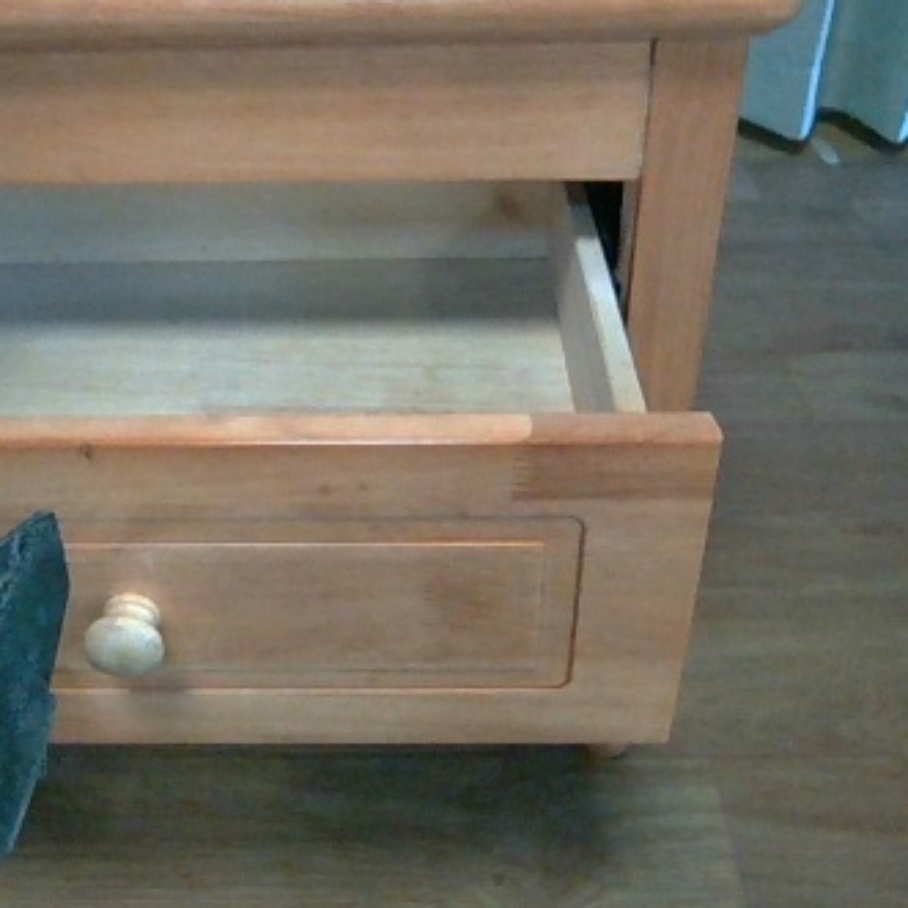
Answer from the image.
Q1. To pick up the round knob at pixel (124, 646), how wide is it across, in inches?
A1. Somewhere near 0.9in.

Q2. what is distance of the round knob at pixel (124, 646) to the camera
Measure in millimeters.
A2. 336mm or so.

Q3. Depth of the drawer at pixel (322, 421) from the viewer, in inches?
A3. That's 12.8in.

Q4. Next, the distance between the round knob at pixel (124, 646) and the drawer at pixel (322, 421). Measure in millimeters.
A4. They're about 95mm apart.

